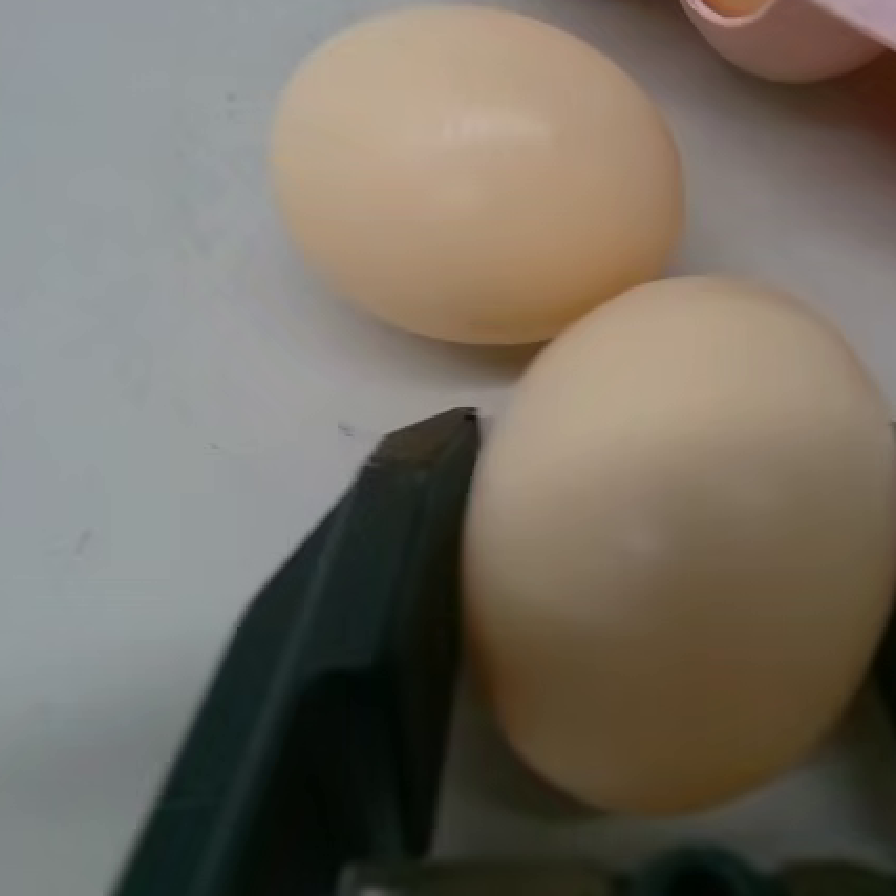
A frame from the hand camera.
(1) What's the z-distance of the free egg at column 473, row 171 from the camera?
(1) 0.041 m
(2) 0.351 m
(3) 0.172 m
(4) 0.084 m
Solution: (4) 0.084 m
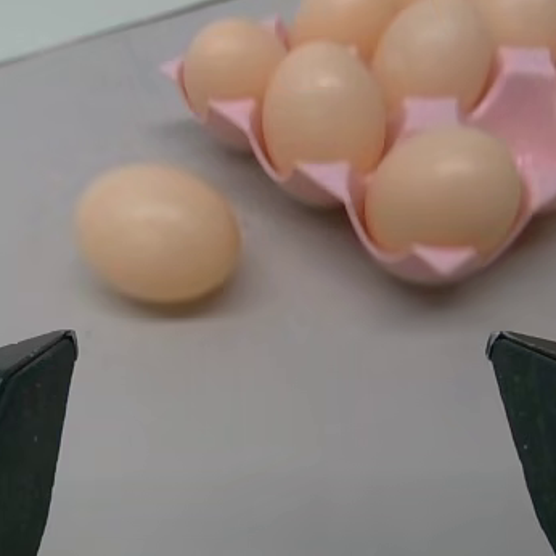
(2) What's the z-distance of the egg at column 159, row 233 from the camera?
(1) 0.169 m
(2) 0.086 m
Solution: (1) 0.169 m
